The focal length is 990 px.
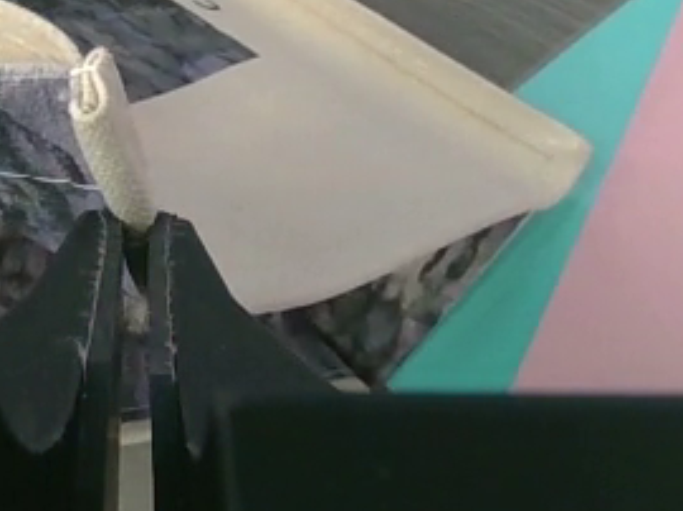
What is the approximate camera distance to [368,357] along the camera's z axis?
385 millimetres

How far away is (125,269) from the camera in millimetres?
135

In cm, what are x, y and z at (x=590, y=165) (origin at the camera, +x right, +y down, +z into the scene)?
(9.6, -3.7, 41.2)

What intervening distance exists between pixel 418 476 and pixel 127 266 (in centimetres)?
10.5

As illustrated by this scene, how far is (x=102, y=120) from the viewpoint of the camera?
12.1cm

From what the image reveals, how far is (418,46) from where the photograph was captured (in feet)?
1.40

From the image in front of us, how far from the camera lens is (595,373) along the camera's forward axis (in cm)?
38.4

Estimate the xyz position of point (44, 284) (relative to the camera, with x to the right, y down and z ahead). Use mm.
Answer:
(-33, 3, 107)

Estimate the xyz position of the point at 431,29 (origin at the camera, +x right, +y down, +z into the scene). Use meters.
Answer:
(0.040, -0.102, 0.452)

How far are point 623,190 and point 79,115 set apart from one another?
31.6 centimetres

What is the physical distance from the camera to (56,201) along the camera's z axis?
0.476 feet

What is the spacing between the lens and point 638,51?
42.5 centimetres

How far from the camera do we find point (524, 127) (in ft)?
1.35

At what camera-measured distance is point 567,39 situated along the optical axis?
43.5 centimetres

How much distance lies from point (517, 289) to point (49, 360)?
328 millimetres
